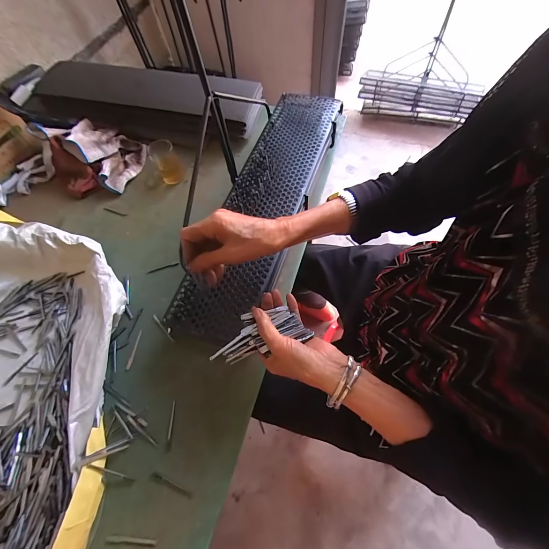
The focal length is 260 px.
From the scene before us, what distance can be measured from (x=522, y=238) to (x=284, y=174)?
1.290 feet

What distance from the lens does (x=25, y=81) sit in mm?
831

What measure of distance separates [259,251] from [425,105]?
1697 mm

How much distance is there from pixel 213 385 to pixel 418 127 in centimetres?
175.2

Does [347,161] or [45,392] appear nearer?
[45,392]

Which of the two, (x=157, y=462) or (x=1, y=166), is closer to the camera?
(x=157, y=462)

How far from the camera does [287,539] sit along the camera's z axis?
78.7 cm

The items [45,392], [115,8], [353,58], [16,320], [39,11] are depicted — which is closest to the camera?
[45,392]

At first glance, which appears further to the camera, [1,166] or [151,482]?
[1,166]

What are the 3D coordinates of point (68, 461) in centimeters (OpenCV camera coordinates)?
(-28.8, 26.2, 36.9)

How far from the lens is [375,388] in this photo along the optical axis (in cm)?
29.9

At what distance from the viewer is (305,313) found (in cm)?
103.1

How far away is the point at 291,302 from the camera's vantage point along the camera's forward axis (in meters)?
0.389

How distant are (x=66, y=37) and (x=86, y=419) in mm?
1393

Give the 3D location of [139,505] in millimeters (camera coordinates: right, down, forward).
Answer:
(-187, 320, 366)

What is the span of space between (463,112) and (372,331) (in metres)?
1.642

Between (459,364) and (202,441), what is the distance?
35.9 cm

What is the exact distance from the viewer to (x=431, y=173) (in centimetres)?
31.0

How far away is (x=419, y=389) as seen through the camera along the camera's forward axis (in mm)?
339

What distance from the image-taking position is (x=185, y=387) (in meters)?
0.431

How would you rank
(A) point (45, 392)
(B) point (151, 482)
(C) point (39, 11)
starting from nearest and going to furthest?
(B) point (151, 482), (A) point (45, 392), (C) point (39, 11)

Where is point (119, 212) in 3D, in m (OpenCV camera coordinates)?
(-0.358, -0.144, 0.610)

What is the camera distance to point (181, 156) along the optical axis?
26.39 inches
